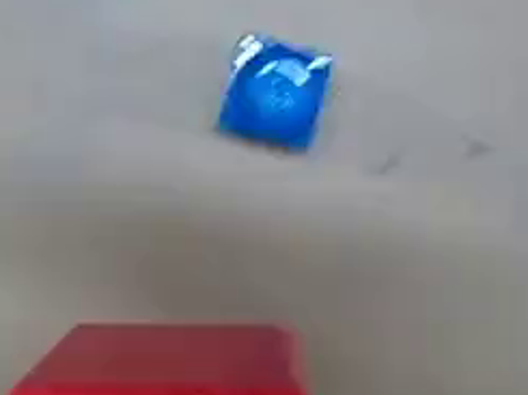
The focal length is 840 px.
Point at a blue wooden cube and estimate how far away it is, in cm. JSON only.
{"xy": [274, 96], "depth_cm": 26.8}
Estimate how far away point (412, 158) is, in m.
0.310
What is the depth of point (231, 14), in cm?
30.6
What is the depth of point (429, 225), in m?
0.312
